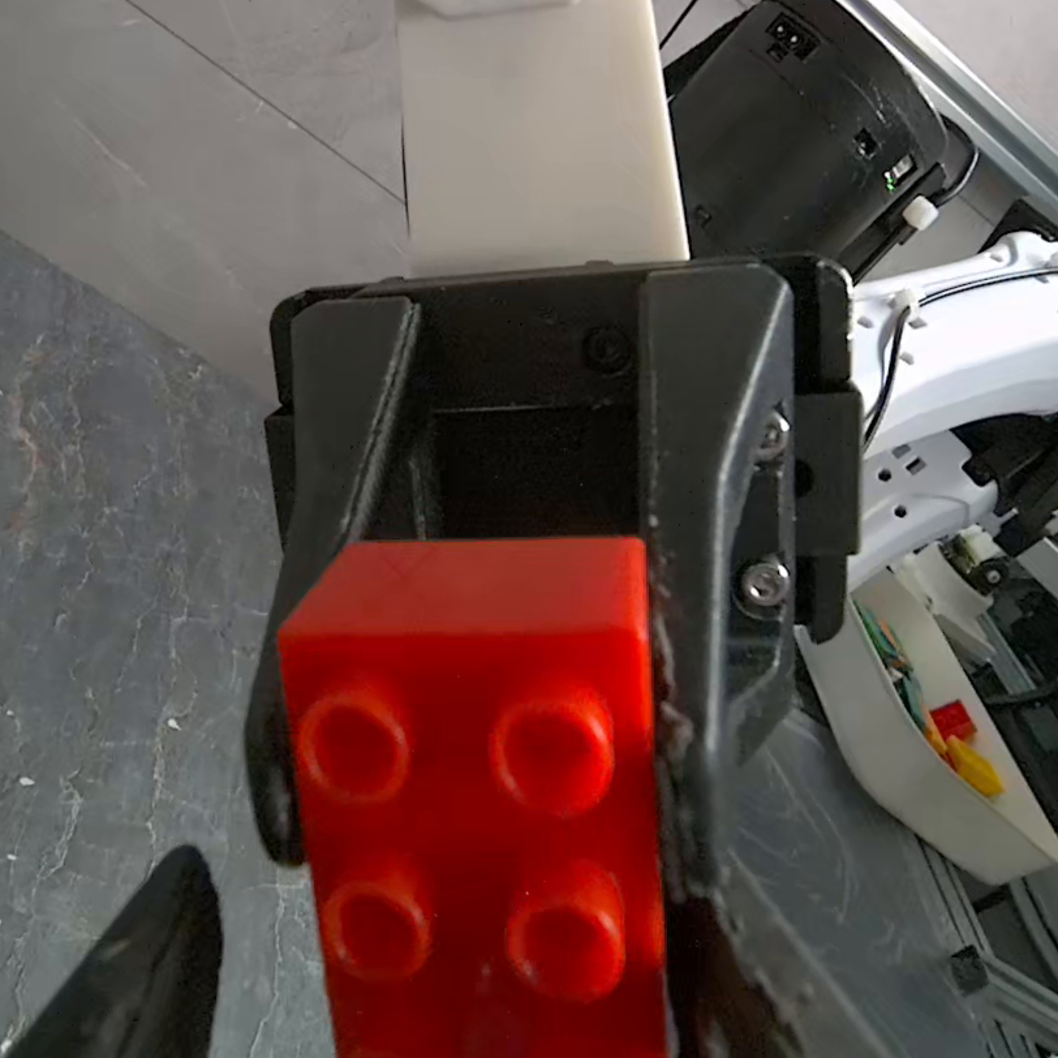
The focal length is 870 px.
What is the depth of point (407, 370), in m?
0.126
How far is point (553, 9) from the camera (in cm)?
12.4
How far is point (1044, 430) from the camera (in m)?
0.400
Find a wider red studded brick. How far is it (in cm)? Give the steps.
Position in the image: (467, 667)
Edge pixels: (316, 893), (658, 876)
Apparent size = sqrt((658 - 316)^2 + (893 - 876)^2) = 342 px
Actual size: about 2.9 cm
Distance = focal length * actual size / apparent size = 870 * 2.9 / 342 = 7.4 cm
